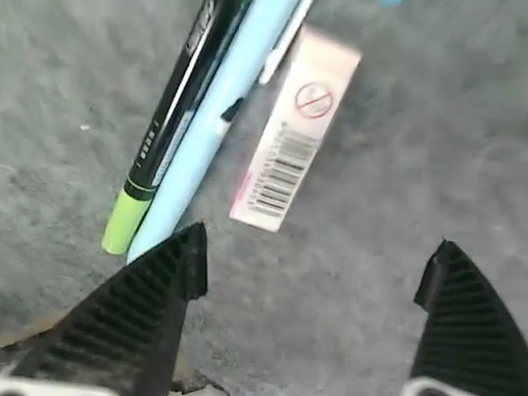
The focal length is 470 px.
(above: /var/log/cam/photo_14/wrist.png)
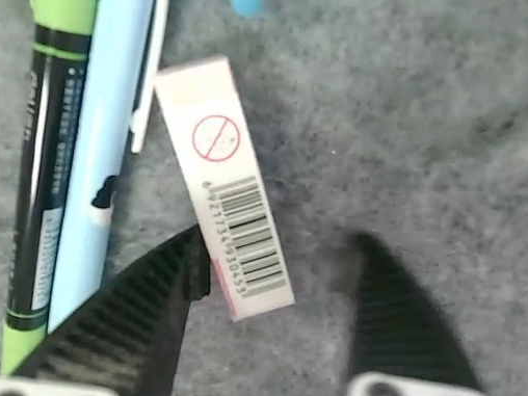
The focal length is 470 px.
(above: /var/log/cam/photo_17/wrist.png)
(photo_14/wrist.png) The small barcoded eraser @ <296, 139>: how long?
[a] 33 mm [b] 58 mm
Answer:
b
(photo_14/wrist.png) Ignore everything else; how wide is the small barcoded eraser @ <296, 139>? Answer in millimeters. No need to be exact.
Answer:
16 mm
